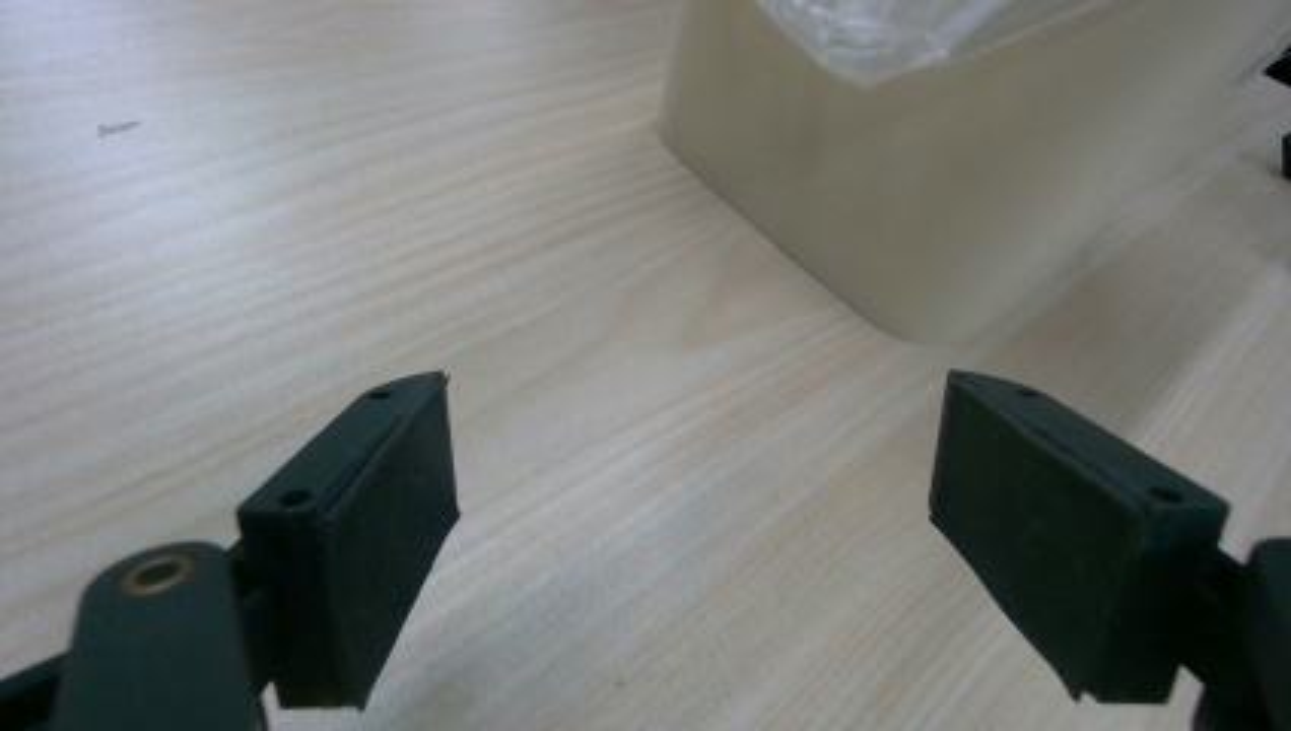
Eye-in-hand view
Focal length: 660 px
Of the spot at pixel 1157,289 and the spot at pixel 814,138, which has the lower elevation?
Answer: spot at pixel 1157,289
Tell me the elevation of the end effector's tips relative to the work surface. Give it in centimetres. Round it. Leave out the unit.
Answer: 5
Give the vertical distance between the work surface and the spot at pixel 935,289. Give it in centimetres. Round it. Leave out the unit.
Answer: 2
